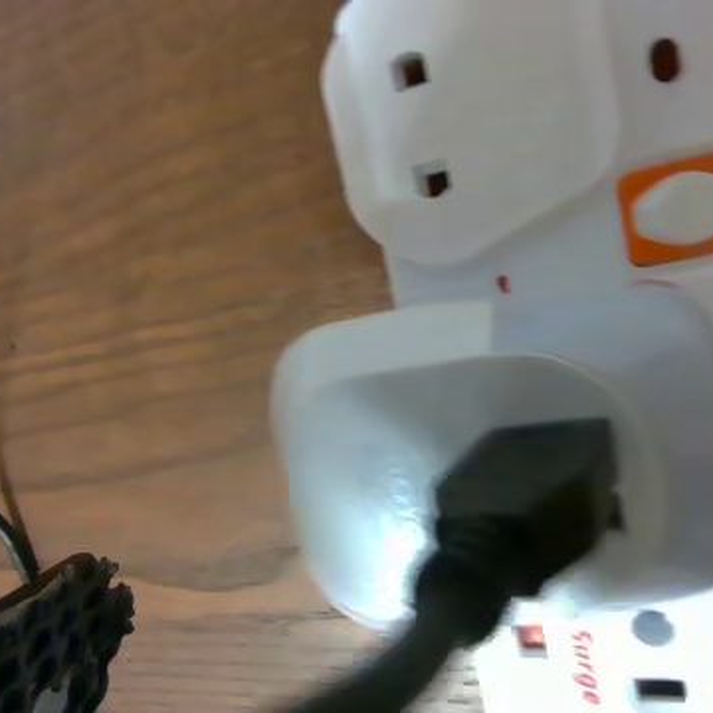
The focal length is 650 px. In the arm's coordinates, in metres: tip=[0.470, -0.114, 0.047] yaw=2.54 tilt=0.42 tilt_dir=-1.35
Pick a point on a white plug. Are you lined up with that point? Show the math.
White plug: at (476, 119)
Going straight down, the gripper lands at: (409, 588)
Gap right in the image ≈ 0.003 m
Gap up in the image ≈ 0.071 m
Image right, in the arm's axes = (cos(yaw), sin(yaw)) = (cos(2.54), sin(2.54)) = (-0.824, 0.566)
Image up, in the arm's axes = (-sin(yaw), cos(yaw)) = (-0.566, -0.824)
Move = gap right · image right + gap up · image up = 0.003 · (-0.824, 0.566) + 0.071 · (-0.566, -0.824) = (-0.043, -0.057) m
Goal = tip + move = (0.470, -0.114) + (-0.043, -0.057) = (0.427, -0.171) m
Length of the move = √((-0.043)² + (-0.057)²) = 0.071 m
Lined up (within 0.02 m)? 0.071 ≥ 0.02, so no
